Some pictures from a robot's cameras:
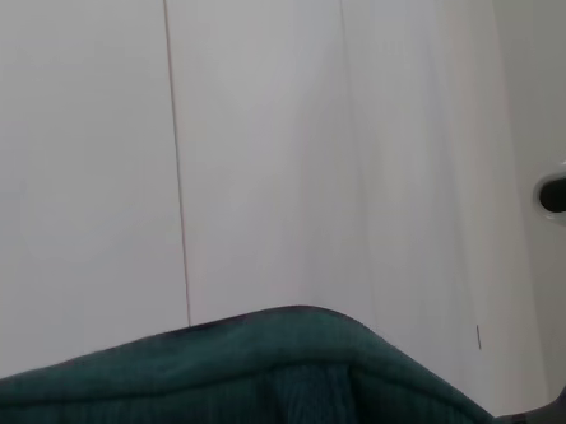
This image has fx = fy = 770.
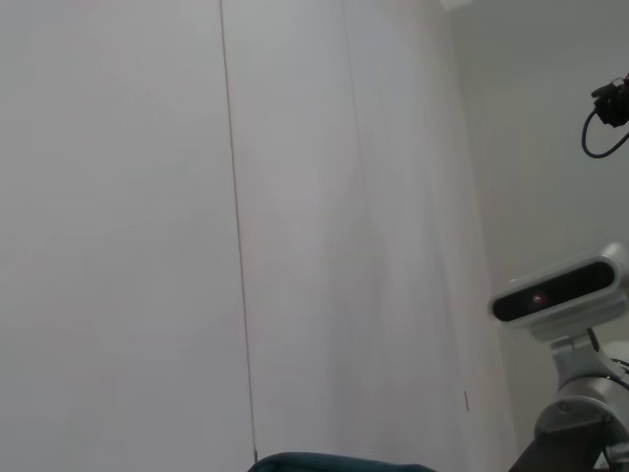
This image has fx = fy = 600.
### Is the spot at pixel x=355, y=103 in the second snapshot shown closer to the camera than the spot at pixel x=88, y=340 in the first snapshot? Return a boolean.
false

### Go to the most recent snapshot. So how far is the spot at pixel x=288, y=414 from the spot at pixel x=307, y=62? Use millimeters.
538 millimeters

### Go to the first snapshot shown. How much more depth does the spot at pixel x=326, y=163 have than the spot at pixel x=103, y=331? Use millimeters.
338 millimeters

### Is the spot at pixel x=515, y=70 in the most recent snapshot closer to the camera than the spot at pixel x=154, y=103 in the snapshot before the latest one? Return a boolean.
false

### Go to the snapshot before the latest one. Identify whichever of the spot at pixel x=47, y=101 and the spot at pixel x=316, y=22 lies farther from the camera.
the spot at pixel x=316, y=22

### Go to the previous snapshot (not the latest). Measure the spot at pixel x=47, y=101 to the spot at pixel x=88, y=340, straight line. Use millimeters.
191 millimeters

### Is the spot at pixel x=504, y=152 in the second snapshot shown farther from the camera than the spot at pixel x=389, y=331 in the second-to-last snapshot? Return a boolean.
true

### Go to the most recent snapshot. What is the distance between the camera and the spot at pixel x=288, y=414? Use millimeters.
725 millimeters

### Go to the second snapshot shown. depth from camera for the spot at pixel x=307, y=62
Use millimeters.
945 millimeters

